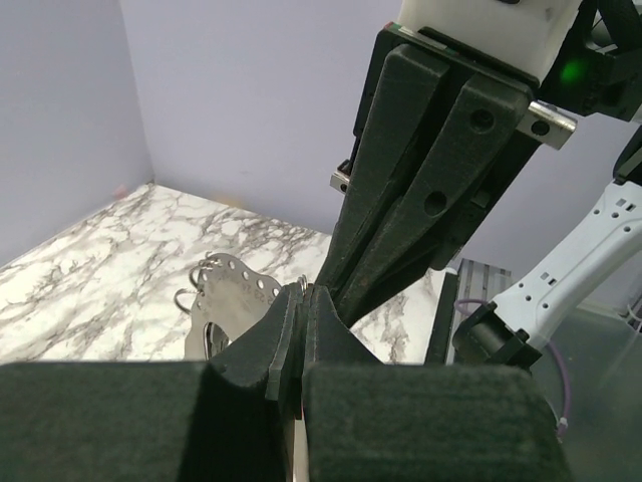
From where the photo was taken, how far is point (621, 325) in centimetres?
66.5

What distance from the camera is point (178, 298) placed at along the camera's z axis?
63.8 cm

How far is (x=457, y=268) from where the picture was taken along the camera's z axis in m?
0.769

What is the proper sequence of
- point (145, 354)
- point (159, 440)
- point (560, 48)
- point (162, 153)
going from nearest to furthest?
point (159, 440) → point (560, 48) → point (145, 354) → point (162, 153)

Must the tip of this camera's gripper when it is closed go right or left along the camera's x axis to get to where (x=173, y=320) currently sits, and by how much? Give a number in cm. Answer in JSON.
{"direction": "left", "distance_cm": 22.5}

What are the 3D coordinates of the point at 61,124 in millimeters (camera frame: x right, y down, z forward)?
(-475, -220, 703)

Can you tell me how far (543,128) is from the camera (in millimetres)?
141

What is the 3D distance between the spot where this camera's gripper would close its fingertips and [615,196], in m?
0.411

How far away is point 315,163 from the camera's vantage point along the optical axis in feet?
2.563

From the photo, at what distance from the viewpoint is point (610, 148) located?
58.7 cm

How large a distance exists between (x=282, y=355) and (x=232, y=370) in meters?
0.013

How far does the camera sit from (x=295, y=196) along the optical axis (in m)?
0.841

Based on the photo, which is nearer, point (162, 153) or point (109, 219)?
point (109, 219)

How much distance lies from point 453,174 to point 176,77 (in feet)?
2.607

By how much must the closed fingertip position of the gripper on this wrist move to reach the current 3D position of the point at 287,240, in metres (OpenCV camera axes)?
(-0.067, -0.030, 0.641)

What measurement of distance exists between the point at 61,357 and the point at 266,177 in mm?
491

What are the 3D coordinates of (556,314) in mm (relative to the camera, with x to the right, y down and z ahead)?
(249, 74, 419)

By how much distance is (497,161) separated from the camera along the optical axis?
0.532 feet

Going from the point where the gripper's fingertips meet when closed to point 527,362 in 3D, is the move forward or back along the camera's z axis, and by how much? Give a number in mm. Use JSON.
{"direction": "forward", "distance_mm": 285}

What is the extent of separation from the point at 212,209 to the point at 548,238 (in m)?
0.671

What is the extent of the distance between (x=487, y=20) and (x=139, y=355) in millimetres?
568

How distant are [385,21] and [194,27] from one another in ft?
1.172

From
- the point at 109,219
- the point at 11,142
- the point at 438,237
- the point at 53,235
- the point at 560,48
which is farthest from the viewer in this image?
the point at 109,219

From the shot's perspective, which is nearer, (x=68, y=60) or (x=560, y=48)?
(x=560, y=48)

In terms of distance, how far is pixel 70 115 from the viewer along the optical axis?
28.04 inches

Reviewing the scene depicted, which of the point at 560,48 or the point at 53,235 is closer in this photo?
the point at 560,48

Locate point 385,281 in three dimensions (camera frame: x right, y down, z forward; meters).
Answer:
(0.027, 0.016, 0.174)
